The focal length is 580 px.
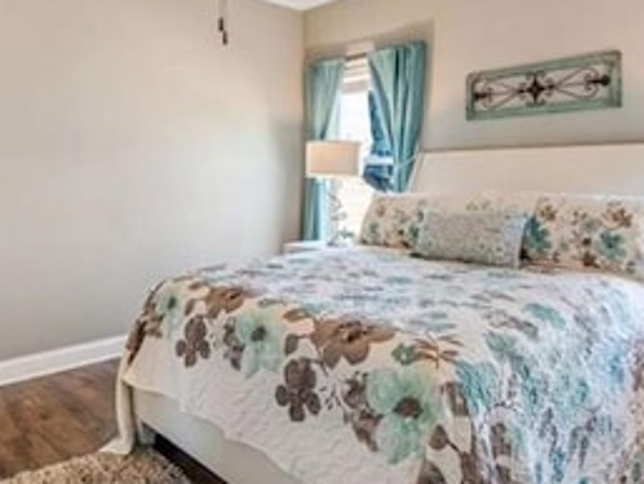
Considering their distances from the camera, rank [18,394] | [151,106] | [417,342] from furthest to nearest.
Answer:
[151,106], [18,394], [417,342]

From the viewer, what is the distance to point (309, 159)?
4.32 meters

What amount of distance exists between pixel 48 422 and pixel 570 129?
10.6ft

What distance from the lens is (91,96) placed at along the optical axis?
3.64 metres

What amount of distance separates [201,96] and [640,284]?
3065 mm

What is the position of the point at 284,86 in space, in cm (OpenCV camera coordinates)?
(-35, -134, 485)

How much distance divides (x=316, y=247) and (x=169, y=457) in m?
1.60

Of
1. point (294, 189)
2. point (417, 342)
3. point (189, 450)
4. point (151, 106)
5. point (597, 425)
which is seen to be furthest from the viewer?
point (294, 189)

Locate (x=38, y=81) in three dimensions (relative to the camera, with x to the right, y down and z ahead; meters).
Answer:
(-1.75, -0.99, 3.38)

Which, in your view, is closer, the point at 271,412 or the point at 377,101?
the point at 271,412

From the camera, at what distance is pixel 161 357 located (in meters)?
2.42

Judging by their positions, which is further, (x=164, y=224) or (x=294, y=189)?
(x=294, y=189)

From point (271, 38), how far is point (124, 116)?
5.06 ft

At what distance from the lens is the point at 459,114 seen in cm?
399

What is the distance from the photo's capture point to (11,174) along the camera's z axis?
3346mm

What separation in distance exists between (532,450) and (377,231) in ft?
6.48

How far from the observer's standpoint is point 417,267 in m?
2.76

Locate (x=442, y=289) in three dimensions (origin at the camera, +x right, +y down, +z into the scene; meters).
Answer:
(0.44, 0.16, 2.26)

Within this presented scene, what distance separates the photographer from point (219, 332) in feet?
6.93

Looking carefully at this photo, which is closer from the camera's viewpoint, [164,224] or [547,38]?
[547,38]

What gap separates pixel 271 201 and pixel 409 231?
177 centimetres

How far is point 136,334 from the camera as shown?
257cm

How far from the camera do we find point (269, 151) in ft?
15.7
